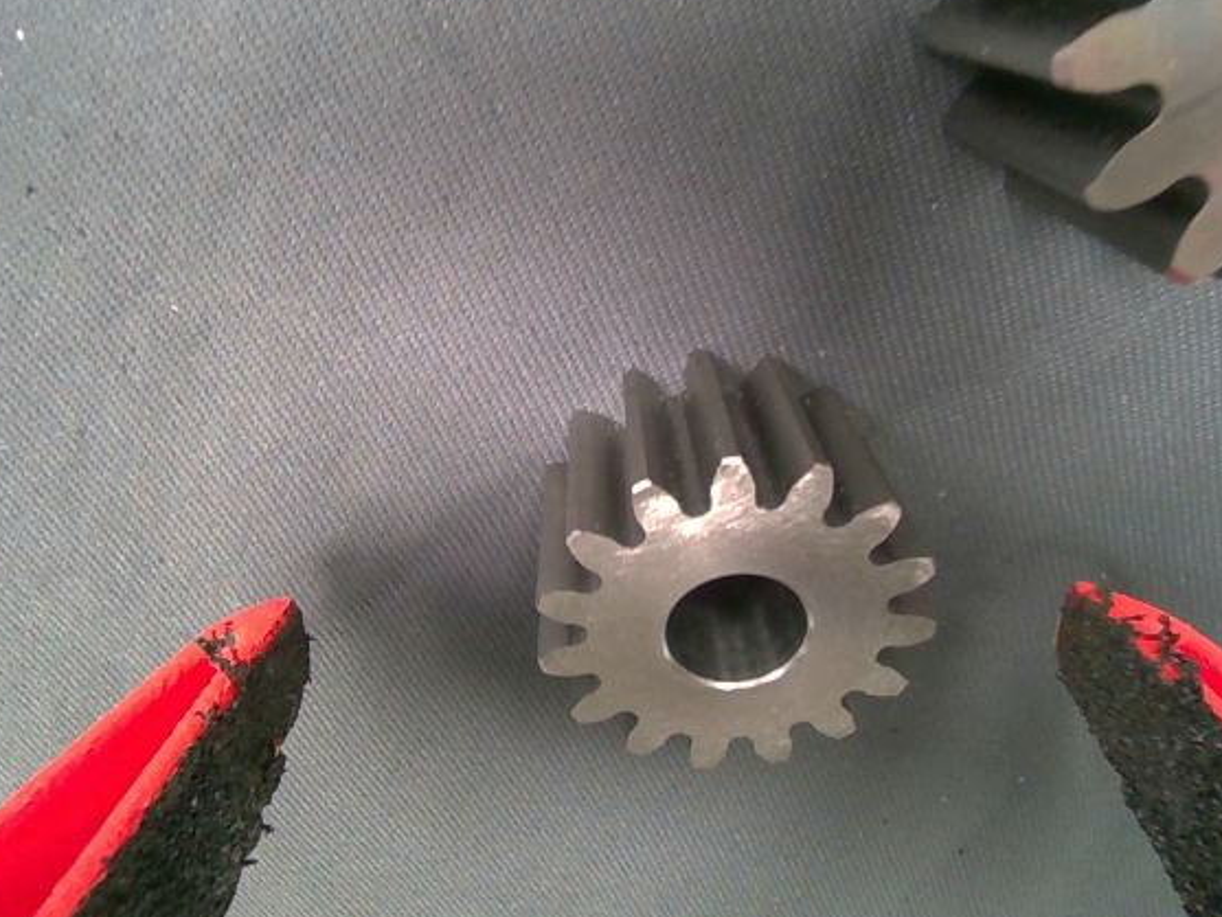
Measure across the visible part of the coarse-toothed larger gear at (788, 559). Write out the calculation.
Physical span ≈ 4.0 cm
Endpoints: (540, 559), (929, 559)
Span in pixels = 929 - 540 = 389 px
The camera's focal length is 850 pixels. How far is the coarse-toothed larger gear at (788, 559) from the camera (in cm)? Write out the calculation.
Distance from the camera = focal length · physical span / span in pixels = 850 · 4.0 / 389 = 8.7 cm
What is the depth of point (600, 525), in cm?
8.3
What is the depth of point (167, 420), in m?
0.101
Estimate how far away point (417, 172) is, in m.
0.089
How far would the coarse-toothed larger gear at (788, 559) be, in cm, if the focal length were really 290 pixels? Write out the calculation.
Distance from the camera = focal length · physical span / span in pixels = 290 · 4.0 / 389 = 3.0 cm
